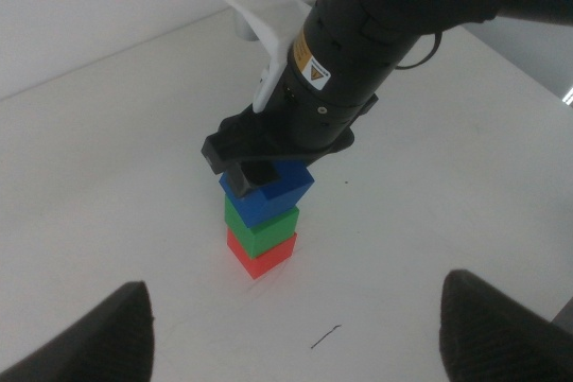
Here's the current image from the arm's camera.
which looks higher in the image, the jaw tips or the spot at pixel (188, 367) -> The jaw tips are higher in the image.
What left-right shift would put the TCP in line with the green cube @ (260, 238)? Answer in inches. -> Relative to the jaws, the side-to-side position of the green cube @ (260, 238) is 1.0 inches to the left.
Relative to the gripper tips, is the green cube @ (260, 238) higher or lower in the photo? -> The green cube @ (260, 238) is higher in the photo.
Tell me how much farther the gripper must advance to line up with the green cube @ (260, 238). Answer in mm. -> The forward offset of the green cube @ (260, 238) from the gripper's fingertips along the gripper's pointing direction is 289 millimeters.
